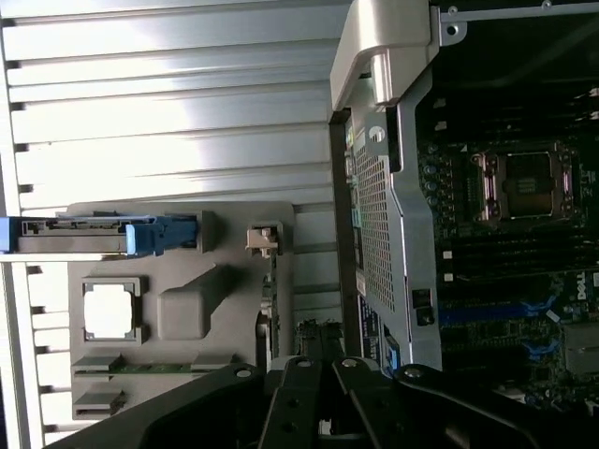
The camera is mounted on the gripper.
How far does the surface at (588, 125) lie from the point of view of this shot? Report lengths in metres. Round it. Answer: Approximately 0.34m
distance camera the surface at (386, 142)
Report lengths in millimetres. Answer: Approximately 206mm
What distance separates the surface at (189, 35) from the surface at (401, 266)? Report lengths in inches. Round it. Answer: Approximately 12in
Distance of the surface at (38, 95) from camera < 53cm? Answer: Yes
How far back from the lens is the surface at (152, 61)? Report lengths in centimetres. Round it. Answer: Approximately 35cm
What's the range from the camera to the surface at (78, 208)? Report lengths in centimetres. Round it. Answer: Approximately 36cm
